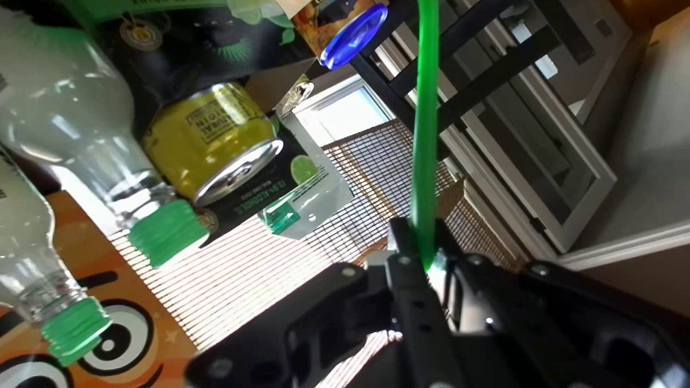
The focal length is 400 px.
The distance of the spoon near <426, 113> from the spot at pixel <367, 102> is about 204 centimetres.
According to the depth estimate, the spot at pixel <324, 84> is 194 centimetres from the camera.
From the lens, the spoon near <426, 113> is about 15 centimetres away.
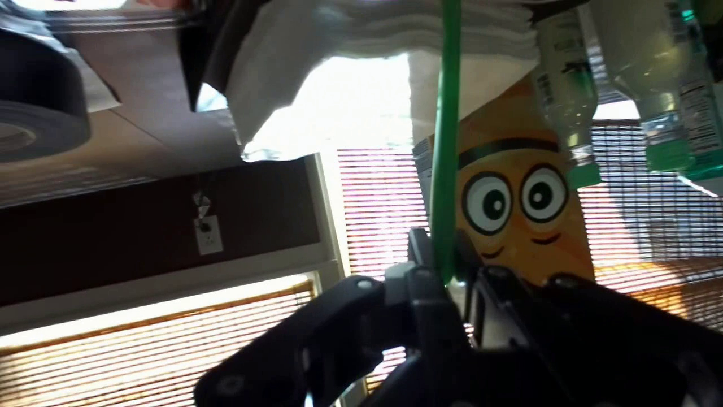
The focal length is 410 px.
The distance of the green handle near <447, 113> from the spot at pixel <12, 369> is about 156 centimetres.
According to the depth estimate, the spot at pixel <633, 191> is 152 centimetres from the camera.
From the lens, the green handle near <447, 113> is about 15 centimetres away.
